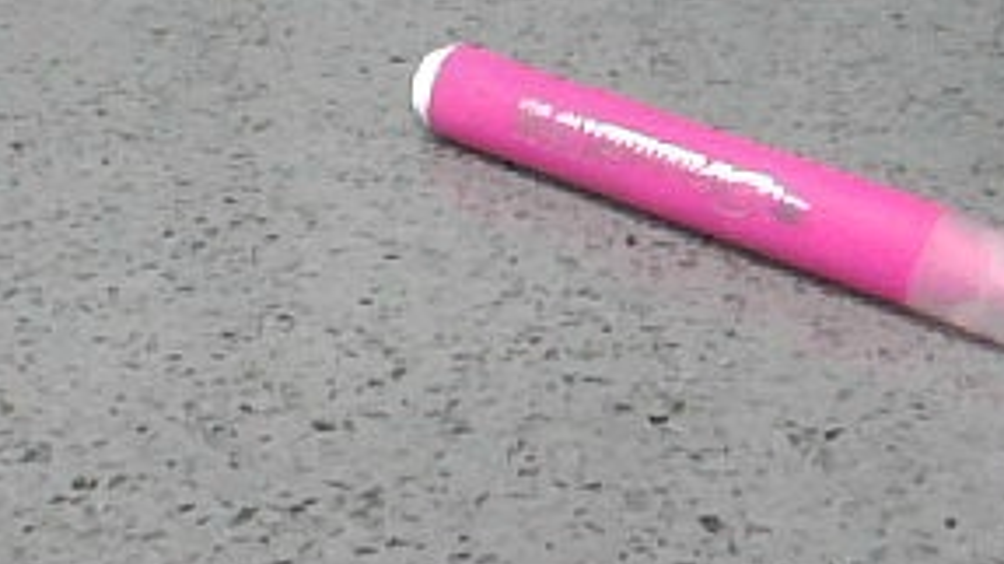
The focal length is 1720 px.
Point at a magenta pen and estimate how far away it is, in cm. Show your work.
Location: (788, 211)
Endpoints: (777, 264), (813, 162)
Size in pixels = sqrt((813 - 777)**2 + (264 - 162)**2) = 108 px
Physical size ~ 1.6 cm
Depth = focal length * physical size / size in pixels = 1720 * 1.6 / 108 = 25.5 cm
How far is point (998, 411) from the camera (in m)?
0.23
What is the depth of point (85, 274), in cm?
26.5
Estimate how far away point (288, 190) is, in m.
0.29
